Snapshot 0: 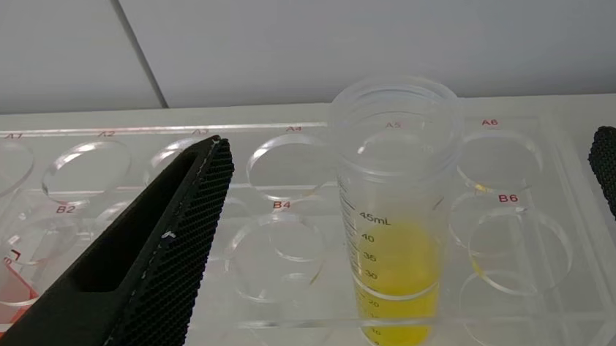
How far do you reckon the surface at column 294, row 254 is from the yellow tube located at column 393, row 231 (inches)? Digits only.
4.2
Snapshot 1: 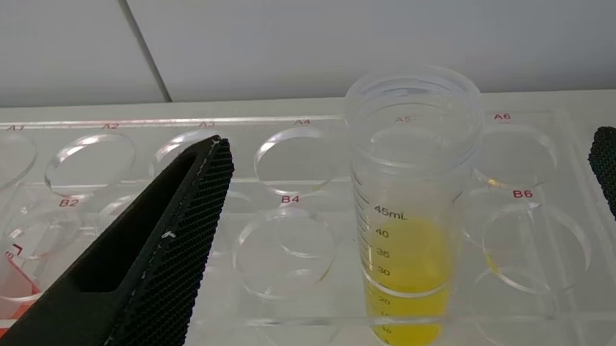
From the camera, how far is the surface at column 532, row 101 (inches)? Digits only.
10.6
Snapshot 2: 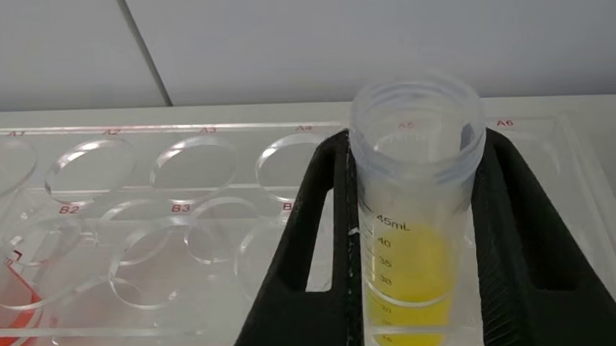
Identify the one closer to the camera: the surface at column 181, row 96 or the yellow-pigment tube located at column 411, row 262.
yellow-pigment tube located at column 411, row 262
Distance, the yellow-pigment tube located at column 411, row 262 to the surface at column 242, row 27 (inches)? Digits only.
7.9
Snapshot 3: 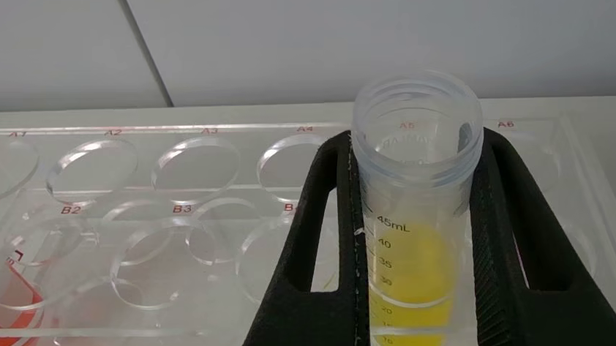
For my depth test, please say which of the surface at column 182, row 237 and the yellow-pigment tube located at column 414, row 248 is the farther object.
surface at column 182, row 237
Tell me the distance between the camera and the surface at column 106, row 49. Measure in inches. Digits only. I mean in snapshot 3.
11.8
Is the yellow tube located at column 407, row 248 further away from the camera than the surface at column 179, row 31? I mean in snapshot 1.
nope
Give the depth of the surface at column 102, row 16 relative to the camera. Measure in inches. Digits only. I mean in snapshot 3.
11.1
